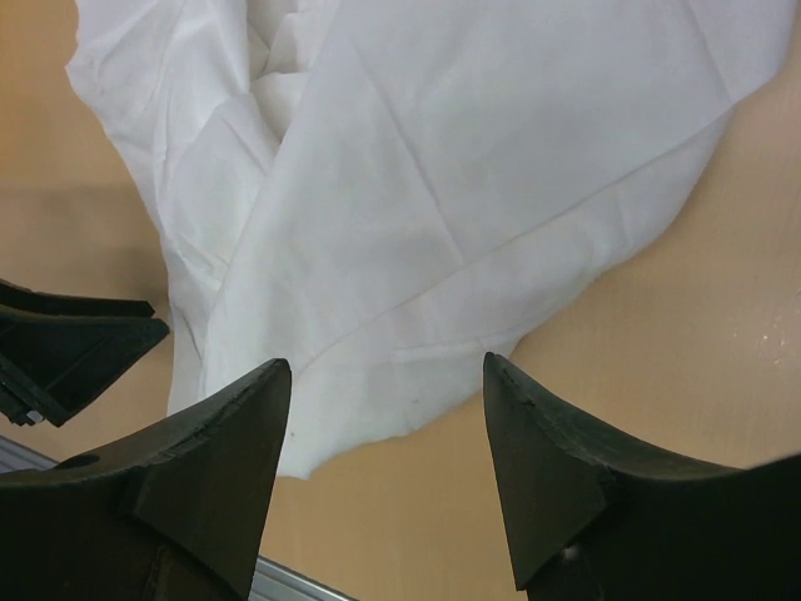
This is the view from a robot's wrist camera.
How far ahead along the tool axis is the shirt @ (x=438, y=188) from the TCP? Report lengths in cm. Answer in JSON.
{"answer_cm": 10.2}
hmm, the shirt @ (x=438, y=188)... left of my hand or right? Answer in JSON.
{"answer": "right"}
